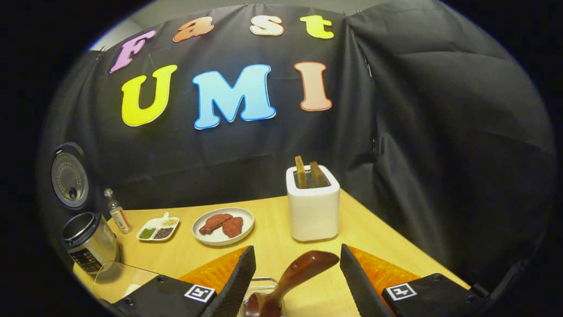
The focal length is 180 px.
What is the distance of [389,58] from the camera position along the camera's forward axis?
61.3 cm

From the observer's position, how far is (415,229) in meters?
0.55

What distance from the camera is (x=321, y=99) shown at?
84.0cm

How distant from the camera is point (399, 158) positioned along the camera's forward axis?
0.70m

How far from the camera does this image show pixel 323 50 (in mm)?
814

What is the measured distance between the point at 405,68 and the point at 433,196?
2.198 feet

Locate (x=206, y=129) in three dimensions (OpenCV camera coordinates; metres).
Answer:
(-0.343, -0.154, 0.736)

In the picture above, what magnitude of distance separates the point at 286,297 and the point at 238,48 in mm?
1078

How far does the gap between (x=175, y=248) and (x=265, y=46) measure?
1.06 metres

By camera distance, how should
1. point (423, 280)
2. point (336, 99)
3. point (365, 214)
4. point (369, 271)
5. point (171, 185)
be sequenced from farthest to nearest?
point (336, 99)
point (171, 185)
point (365, 214)
point (369, 271)
point (423, 280)

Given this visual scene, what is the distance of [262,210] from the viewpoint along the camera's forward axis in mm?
593

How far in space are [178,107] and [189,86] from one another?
124 millimetres

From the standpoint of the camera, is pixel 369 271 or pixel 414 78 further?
pixel 414 78

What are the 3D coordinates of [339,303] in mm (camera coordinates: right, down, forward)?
(92, 277, 181)

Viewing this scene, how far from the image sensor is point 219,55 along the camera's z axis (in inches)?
27.08

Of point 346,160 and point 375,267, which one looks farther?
point 346,160

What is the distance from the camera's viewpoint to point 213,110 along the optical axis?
734 millimetres

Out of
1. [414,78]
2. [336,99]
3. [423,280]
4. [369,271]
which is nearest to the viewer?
[423,280]

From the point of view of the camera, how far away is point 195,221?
1.639 ft

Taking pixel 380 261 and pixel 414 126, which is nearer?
pixel 380 261

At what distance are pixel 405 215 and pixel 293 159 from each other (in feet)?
2.10

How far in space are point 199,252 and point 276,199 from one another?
0.38 m

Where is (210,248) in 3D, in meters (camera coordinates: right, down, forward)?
(-0.205, 0.272, 0.392)
